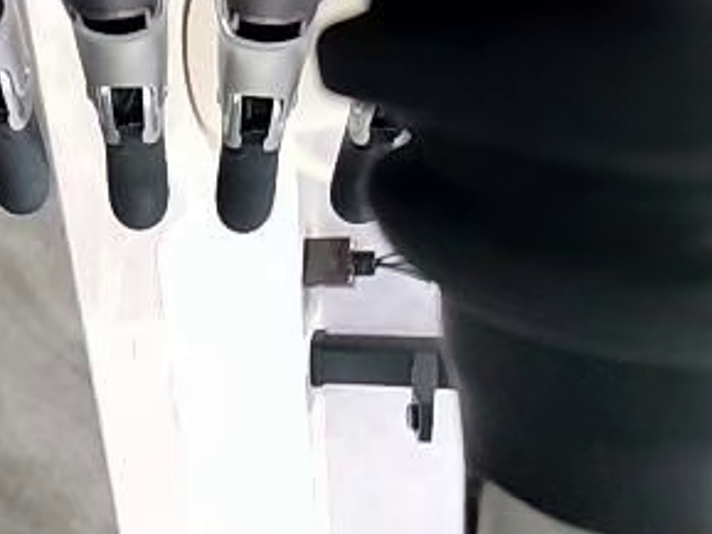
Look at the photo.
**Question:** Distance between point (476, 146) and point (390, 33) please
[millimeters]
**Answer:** 12

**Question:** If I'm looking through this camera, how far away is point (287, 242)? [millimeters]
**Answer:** 644

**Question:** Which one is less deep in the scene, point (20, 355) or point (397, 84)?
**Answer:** point (397, 84)

